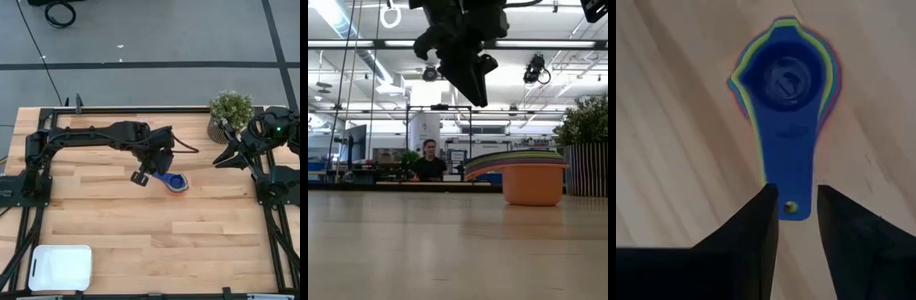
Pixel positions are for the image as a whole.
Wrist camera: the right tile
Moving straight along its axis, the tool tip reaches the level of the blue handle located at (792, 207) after 0.067 meters.
